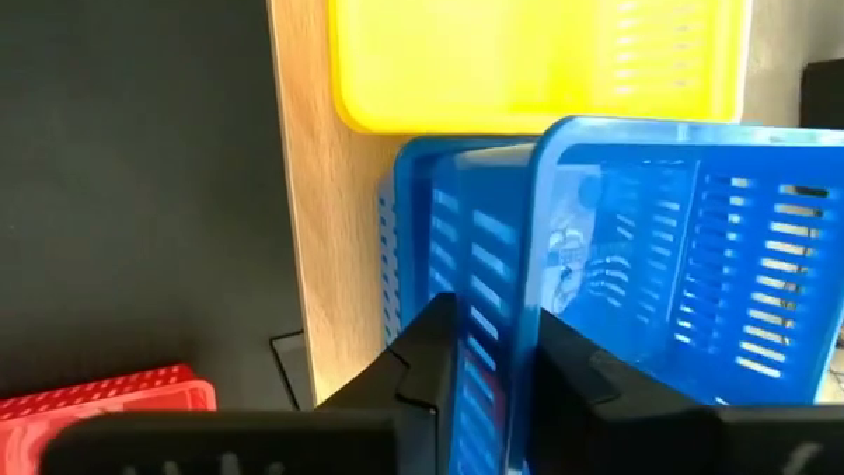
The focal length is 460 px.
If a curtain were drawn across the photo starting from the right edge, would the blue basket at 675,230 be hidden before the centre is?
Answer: Yes
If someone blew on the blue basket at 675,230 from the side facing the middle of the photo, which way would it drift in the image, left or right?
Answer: Right
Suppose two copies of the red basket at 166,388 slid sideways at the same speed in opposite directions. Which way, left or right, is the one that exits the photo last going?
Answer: Right
